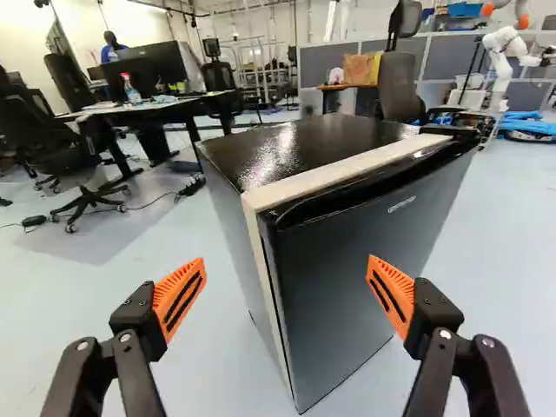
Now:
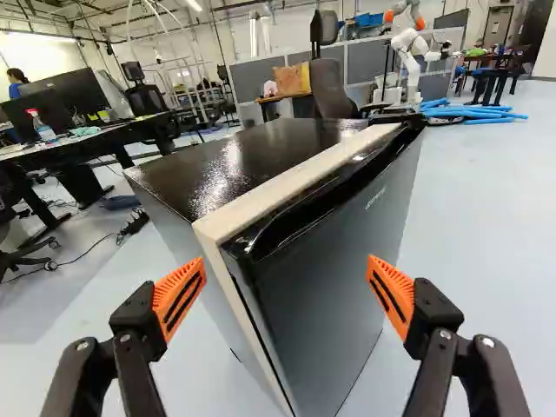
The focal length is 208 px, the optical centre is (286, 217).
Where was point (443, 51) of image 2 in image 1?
[544, 57]
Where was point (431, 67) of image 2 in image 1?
[526, 73]
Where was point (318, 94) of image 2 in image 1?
[384, 89]
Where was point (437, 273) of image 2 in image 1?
[469, 299]
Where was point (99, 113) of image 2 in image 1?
[178, 84]
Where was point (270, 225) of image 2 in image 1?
[298, 206]
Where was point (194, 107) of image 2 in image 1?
[259, 87]
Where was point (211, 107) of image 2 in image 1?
[275, 88]
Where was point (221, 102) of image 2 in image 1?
[285, 84]
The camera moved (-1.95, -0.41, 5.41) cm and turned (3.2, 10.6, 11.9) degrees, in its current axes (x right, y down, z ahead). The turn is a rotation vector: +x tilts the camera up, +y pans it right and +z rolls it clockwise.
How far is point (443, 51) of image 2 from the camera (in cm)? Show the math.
Match in image 1: (544, 57)
Lens distortion: too large to triangulate
Estimated depth ~ 227.7 cm
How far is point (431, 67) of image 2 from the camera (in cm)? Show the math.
Match in image 1: (526, 73)
Lens distortion: too large to triangulate
Estimated depth ~ 306.1 cm
